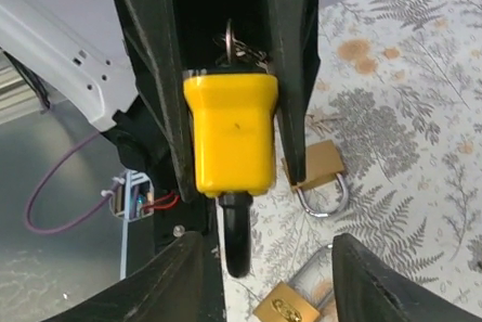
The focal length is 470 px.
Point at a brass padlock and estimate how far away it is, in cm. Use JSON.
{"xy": [325, 167], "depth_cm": 54.7}
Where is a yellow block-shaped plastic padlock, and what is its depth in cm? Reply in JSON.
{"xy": [230, 99], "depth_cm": 13.3}
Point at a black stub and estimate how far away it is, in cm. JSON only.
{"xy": [236, 202], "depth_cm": 13.6}
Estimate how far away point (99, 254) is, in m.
0.595
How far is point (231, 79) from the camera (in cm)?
13.3
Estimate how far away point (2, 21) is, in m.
0.425
